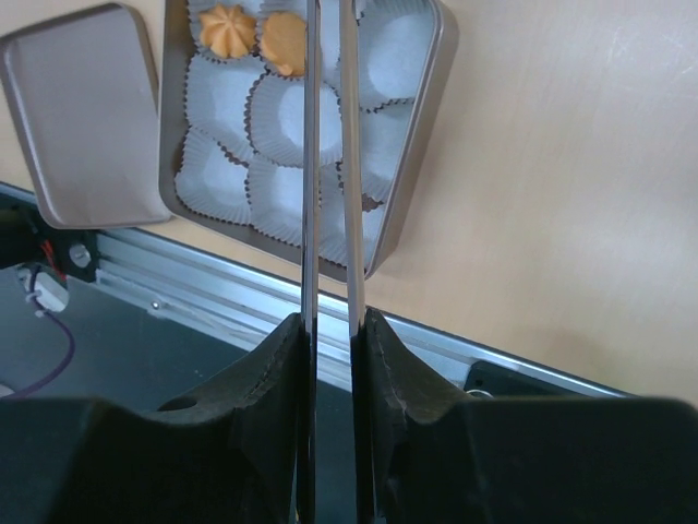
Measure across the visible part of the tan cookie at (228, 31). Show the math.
Physical size ≈ 3.6 cm
Edges: (202, 31), (254, 31)
Size in the image = 254 - 202 = 52 px
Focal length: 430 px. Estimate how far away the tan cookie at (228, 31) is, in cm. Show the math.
Distance from the camera = focal length * physical size / size in the image = 430 * 3.6 / 52 = 29.8 cm
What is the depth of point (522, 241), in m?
0.297
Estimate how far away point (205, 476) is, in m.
0.053
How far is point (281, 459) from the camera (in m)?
0.094
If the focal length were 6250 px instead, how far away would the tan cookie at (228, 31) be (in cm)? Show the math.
Distance from the camera = focal length * physical size / size in the image = 6250 * 3.6 / 52 = 432.7 cm
